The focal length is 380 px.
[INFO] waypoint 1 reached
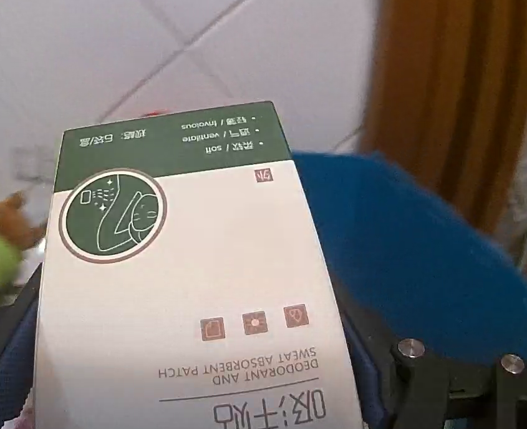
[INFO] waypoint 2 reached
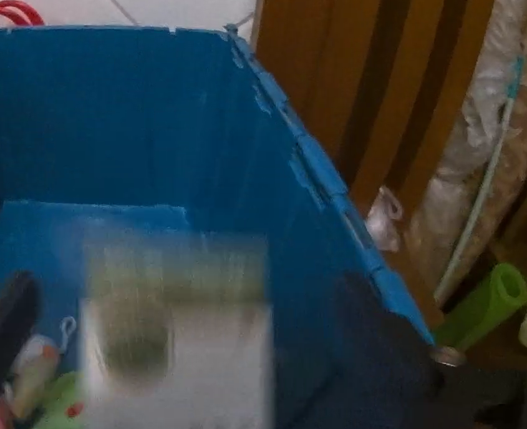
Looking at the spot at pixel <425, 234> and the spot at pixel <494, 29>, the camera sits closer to the spot at pixel <494, 29>.
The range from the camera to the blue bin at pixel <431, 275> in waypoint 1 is 49.4cm.
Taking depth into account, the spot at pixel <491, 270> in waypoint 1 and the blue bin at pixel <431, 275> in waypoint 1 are 10.7cm apart.
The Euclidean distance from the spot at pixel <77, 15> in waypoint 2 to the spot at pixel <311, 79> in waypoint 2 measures 47.1cm.
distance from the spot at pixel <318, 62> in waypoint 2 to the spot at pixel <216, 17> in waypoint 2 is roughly 22.1cm
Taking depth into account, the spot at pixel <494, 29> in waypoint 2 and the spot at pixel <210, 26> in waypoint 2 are 63.6cm apart.
